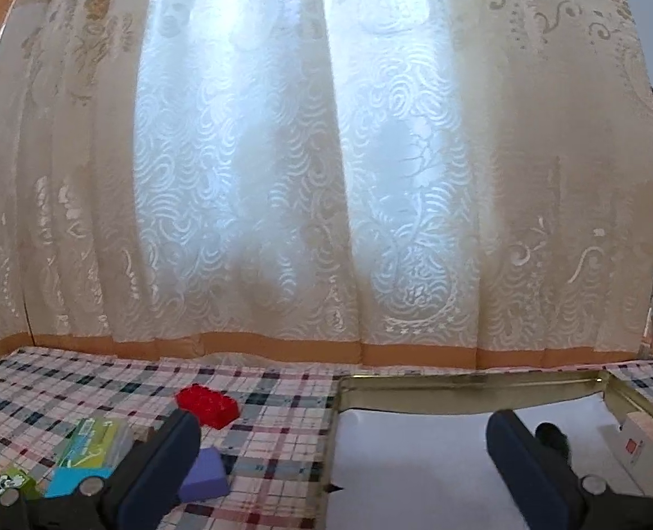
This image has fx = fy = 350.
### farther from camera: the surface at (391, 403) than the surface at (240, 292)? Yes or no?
no

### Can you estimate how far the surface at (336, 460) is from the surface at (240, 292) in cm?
26.3

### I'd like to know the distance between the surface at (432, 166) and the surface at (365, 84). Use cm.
12.3

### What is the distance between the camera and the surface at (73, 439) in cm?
20.0

